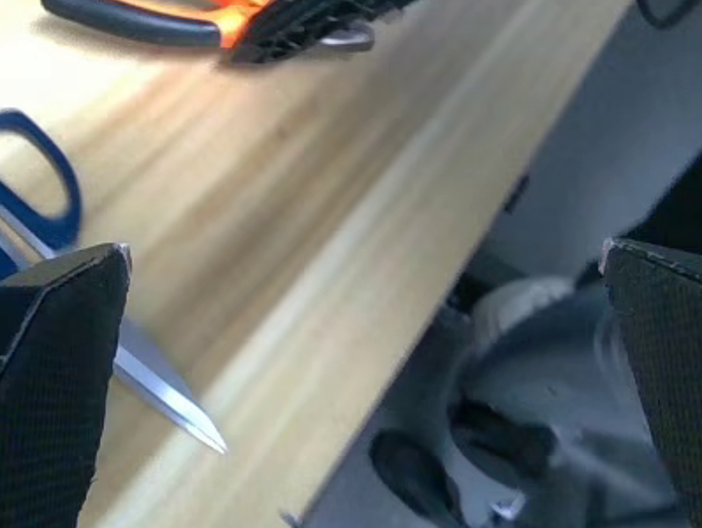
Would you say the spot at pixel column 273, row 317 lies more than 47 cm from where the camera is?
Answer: No.
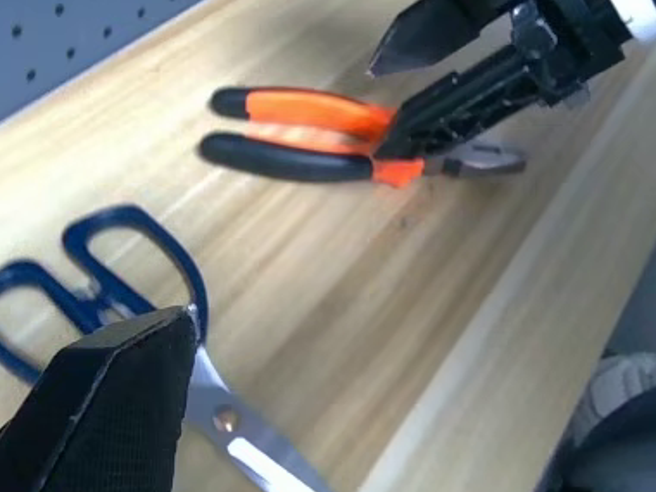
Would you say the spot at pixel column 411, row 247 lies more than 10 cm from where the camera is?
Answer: Yes.
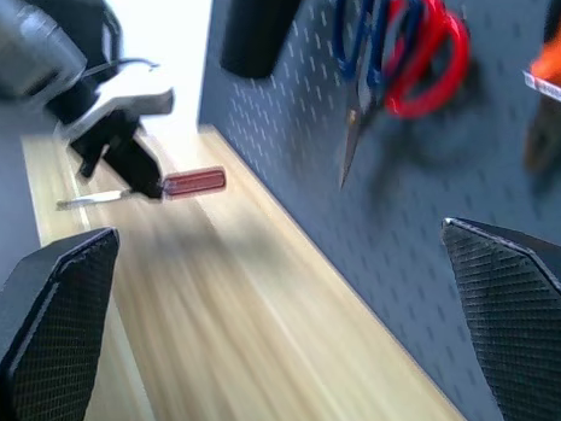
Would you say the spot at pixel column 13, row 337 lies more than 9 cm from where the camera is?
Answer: No.
